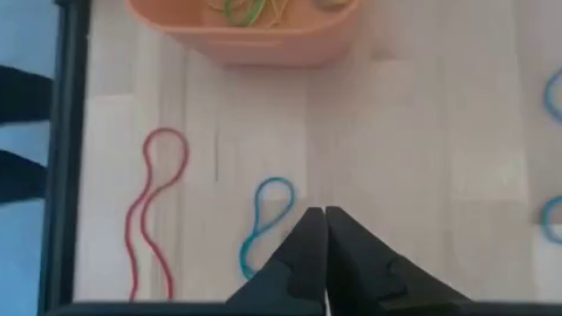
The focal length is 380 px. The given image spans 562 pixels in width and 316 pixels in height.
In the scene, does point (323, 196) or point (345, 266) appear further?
point (323, 196)

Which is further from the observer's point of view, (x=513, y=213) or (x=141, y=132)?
(x=141, y=132)

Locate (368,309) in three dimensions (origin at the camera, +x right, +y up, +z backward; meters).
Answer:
(0.015, -0.026, -0.064)

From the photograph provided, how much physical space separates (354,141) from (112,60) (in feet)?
0.685

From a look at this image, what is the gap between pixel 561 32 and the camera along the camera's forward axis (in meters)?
0.250

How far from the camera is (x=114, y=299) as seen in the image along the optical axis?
0.922 feet

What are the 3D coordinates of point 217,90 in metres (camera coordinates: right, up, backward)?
(-0.049, 0.051, -0.293)

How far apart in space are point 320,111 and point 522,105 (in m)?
0.132

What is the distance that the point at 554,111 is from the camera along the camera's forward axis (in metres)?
0.243

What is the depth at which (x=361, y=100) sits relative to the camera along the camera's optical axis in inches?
10.60

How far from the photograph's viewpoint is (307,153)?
10.65 inches

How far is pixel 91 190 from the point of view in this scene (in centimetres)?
30.0

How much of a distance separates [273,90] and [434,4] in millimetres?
129

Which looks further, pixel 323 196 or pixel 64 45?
pixel 64 45

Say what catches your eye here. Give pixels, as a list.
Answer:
- small blue band (266,225)

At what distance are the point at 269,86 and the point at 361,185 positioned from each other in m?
0.099

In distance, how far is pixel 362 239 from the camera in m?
0.088

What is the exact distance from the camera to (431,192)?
24.9cm
